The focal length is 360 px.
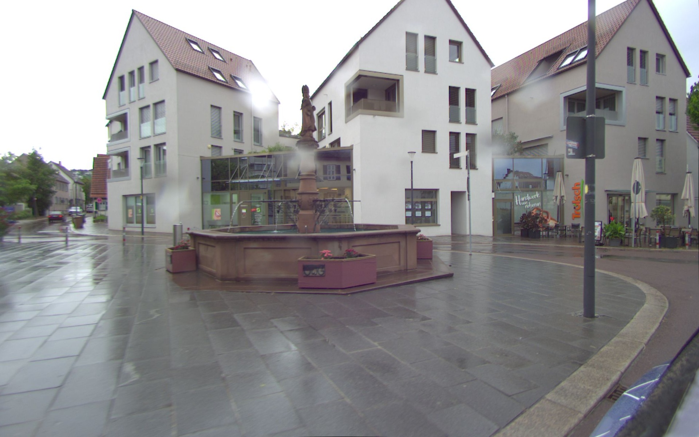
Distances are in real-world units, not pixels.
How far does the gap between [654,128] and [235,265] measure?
98.8ft

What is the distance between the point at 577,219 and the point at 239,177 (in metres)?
23.3

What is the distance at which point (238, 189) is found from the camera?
25.1 meters

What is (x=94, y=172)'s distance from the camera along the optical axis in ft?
169

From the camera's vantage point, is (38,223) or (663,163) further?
(38,223)

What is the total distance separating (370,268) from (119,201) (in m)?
29.5

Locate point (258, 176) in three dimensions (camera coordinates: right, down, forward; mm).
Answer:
(-5909, -2505, 24643)

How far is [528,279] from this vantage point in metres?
7.76

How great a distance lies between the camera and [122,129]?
102ft

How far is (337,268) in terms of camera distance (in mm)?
6565

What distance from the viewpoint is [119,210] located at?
2954 centimetres

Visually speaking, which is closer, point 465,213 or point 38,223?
point 465,213

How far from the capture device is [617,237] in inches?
667

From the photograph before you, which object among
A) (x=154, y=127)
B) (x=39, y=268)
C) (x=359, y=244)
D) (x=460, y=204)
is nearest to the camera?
(x=359, y=244)

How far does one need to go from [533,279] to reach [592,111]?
12.5ft

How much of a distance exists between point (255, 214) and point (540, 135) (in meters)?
21.6

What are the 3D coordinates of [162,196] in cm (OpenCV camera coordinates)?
(-1299, -126, 2583)

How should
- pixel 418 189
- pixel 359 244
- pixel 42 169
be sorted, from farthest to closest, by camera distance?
pixel 42 169
pixel 418 189
pixel 359 244

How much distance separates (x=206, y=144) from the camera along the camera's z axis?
26.5 m

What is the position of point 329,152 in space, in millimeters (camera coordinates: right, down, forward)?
(-993, -3793, 22917)

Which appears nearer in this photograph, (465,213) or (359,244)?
(359,244)

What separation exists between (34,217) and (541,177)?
7417cm

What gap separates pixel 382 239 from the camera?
26.0 ft
